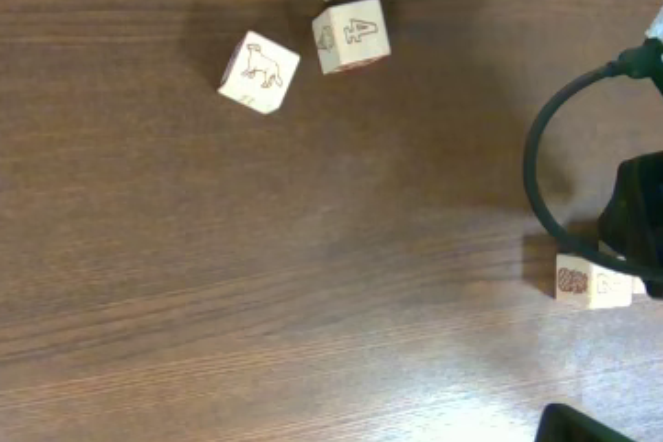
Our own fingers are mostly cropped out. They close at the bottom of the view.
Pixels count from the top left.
Q: Could you estimate how far the block at pixel (x=263, y=65) is from the fingertips of the gripper? Reply in plain English.
A: The separation between the fingertips and the block at pixel (x=263, y=65) measures 9.4 inches.
Q: What is the lateral distance, with direction, from the gripper tips to the plain pale cube at pixel (x=594, y=287)? Reply in plain English.
A: The lateral offset of the plain pale cube at pixel (x=594, y=287) from the gripper fingertips is 8.2 inches right.
Q: How much further along its pointing direction must the tool tip go to reach the level of the plain pale cube at pixel (x=594, y=287)? Reply in plain English.
A: The plain pale cube at pixel (x=594, y=287) lies ahead of the gripper tips, along the gripper axis, by 9.2 inches.
